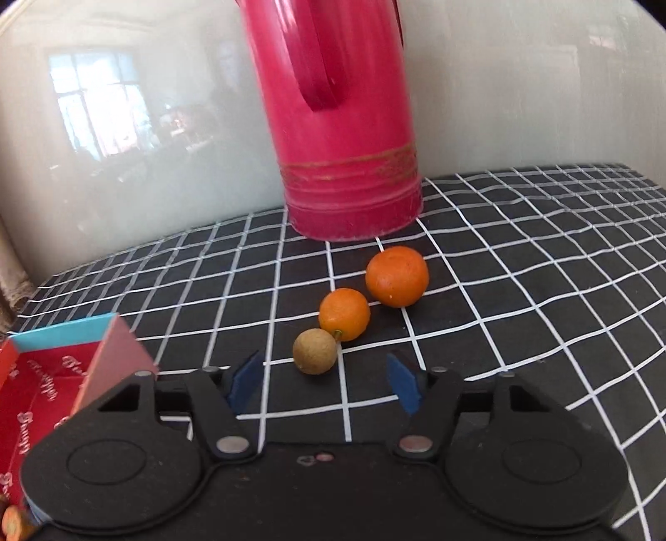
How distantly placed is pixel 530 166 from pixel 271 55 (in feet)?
1.290

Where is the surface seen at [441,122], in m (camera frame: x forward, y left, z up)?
(0.349, -0.153, 0.212)

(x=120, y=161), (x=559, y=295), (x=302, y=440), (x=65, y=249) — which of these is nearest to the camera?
(x=302, y=440)

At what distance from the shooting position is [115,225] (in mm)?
399

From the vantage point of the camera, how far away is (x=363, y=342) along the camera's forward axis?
18.6cm

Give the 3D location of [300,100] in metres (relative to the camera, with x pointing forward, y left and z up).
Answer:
(0.213, 0.019, 0.144)

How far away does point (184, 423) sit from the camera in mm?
150

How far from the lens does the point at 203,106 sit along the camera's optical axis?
0.323 meters

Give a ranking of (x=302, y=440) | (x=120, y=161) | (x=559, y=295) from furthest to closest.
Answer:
(x=120, y=161) > (x=559, y=295) > (x=302, y=440)

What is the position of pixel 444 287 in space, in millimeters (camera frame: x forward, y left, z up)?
(209, -85, -3)

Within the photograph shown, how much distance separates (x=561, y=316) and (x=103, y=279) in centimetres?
48.6

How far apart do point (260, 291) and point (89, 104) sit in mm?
389

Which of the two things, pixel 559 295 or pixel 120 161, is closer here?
pixel 559 295

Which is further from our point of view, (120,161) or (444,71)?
(120,161)

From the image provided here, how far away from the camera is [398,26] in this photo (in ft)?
0.667

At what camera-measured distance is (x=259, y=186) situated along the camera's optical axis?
0.392 m

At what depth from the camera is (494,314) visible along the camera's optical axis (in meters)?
0.179

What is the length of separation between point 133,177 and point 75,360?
28.8 centimetres

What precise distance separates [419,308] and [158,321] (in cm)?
21.3

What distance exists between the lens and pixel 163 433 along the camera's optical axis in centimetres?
5.5

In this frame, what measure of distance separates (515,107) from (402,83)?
0.790ft

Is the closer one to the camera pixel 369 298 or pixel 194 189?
pixel 369 298

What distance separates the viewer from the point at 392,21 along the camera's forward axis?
19.1 cm
